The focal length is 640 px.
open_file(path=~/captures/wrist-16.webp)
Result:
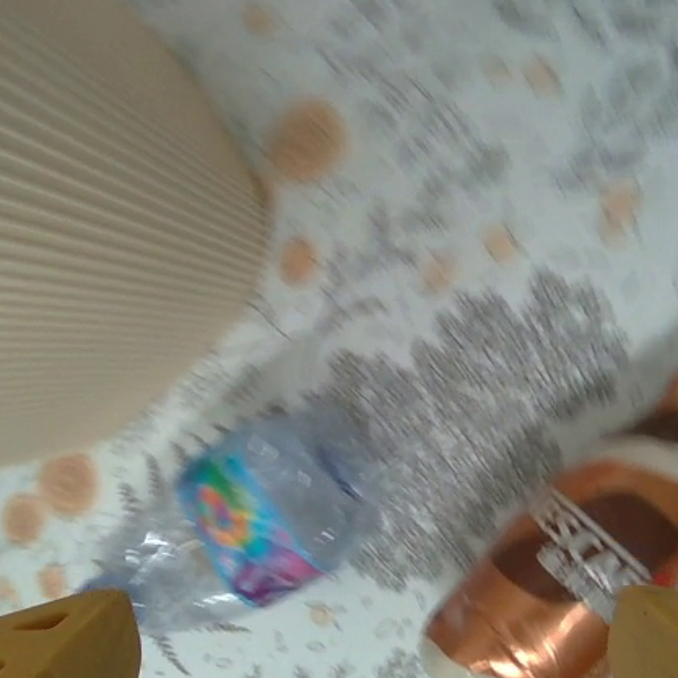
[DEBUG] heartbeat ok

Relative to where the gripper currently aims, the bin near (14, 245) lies 0.099 meters to the left and 0.030 meters up.
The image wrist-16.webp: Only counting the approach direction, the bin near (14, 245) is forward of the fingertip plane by 0.107 meters.
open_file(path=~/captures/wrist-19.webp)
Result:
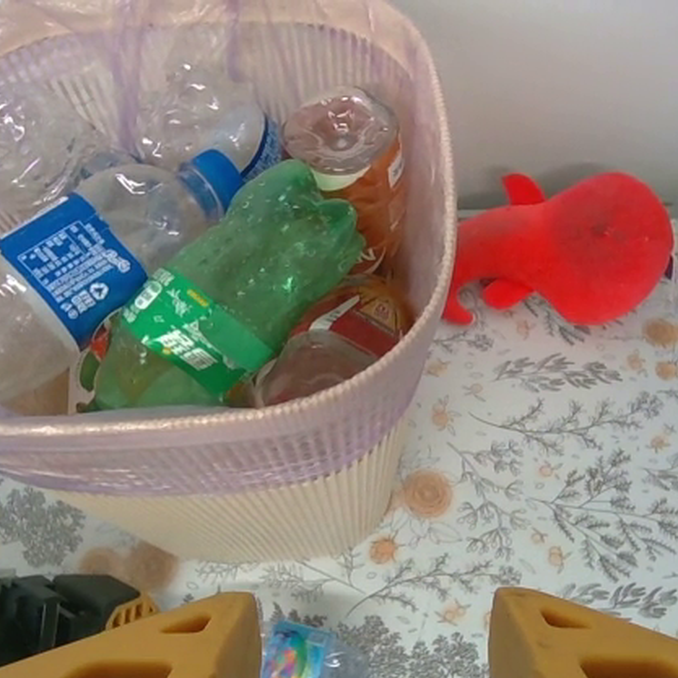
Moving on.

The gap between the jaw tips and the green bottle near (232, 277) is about 0.197 meters.
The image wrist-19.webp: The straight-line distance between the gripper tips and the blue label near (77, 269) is 0.230 meters.
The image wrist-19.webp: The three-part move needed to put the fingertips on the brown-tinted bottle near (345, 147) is 0.013 meters to the left, 0.041 meters up and 0.251 meters forward.
